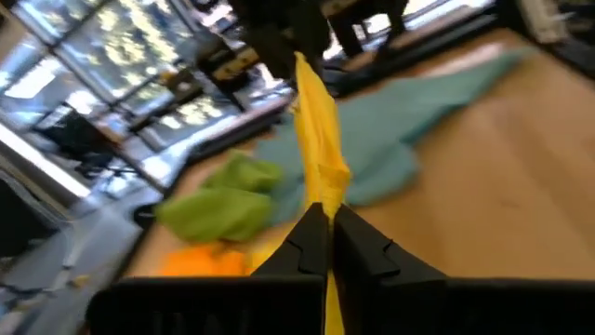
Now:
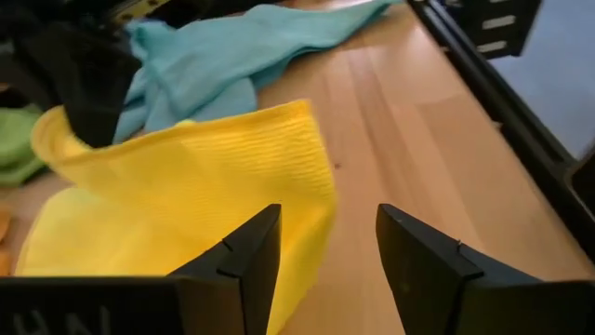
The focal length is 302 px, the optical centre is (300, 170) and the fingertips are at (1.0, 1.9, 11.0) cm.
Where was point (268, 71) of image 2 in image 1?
[418, 133]
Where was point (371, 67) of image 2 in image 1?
[514, 113]
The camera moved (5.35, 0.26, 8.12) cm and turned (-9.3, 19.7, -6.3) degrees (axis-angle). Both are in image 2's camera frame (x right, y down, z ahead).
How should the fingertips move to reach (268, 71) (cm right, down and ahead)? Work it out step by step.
Same point in image 1: (418, 133)
Lens distortion: small
Without the rotation = (418, 133) rotated by (9.3, -19.7, 6.3) degrees = (316, 93)
Shift in x = 316 − 268 = 48 px
Pixels from centre = 316 − 300 = 16 px
Depth = (focal length × move right − pixels from centre × move ahead) / shift = (302 × 5.35 − 16 × 8.12) / 48 = (1615.7 − 129.92) / 48 = 1485.78 / 48 = 31.0 cm
Right of the camera = (x − centre x) × depth / focal length = (268 − 300) × 31.0 / 302 = -3.3 cm
Down from the camera = (y − centre y) × depth / focal length = (71 − 170) × 31.0 / 302 = -10.2 cm
Offset = (right, down, depth) − fingertips = (-3.3, -10.2, 31.0) − (1.0, 1.9, 11.0) = (-4.3, -12.1, 20.0) cm
Between the fingers? no
